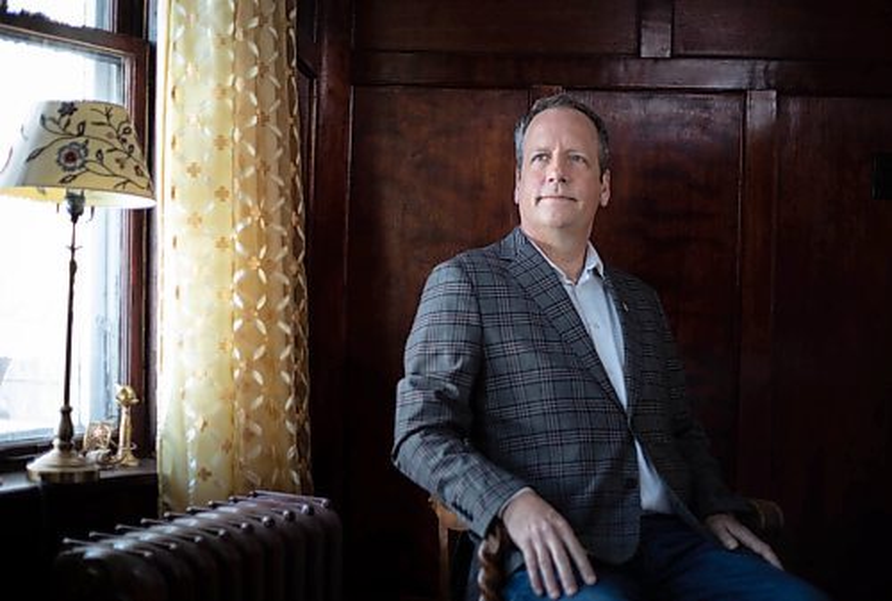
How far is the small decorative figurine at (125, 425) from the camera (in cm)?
224.4
